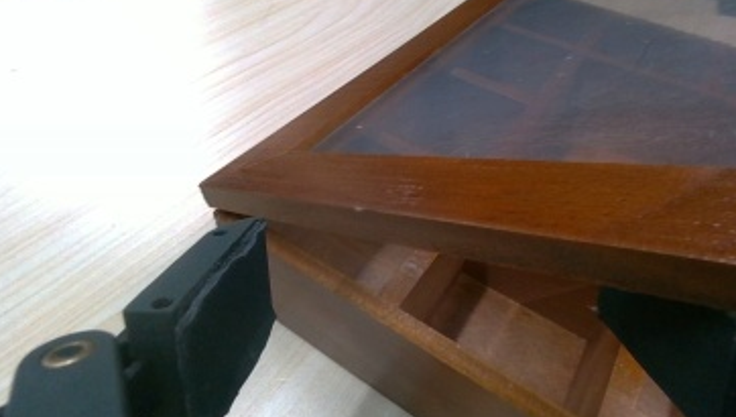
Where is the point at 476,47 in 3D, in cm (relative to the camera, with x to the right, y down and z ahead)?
(5.7, -8.3, 22.7)

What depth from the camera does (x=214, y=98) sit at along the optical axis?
28.5cm

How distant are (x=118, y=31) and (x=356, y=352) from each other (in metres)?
0.32

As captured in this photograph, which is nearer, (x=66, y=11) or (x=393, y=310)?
(x=393, y=310)

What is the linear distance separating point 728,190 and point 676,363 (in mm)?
31

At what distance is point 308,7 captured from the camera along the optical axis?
14.94 inches

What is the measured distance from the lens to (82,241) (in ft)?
0.68

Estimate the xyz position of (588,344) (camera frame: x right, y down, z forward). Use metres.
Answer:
(0.088, 0.054, 0.169)

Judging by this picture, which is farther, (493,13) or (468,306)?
(493,13)

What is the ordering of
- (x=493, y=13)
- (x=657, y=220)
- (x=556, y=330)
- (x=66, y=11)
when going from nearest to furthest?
(x=657, y=220), (x=556, y=330), (x=493, y=13), (x=66, y=11)

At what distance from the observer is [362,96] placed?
197 mm

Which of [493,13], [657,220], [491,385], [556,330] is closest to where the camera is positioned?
[657,220]

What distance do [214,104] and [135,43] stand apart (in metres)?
0.10

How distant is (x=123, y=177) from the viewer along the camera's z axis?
0.774 feet

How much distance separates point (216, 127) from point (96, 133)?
6.6cm

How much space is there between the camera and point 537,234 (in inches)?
2.83

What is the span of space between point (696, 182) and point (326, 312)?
0.11m

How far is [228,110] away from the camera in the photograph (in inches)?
10.90

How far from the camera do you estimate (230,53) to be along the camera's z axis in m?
0.32

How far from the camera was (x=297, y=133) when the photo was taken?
0.577ft

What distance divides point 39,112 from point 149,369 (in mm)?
273

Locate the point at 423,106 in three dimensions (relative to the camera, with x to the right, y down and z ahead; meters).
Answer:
(0.024, -0.043, 0.187)
